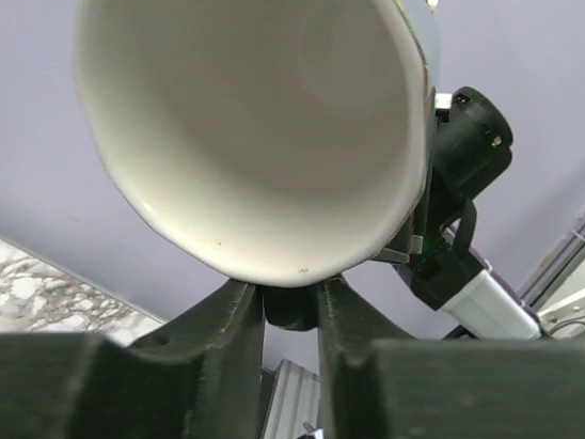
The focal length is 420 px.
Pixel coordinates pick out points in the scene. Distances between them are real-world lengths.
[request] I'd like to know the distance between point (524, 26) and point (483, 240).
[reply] about 0.338 m
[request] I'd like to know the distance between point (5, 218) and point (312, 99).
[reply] about 0.893 m
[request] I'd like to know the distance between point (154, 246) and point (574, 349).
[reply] about 0.821 m
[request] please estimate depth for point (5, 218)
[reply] about 0.830 m
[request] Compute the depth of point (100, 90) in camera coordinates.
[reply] about 0.105 m
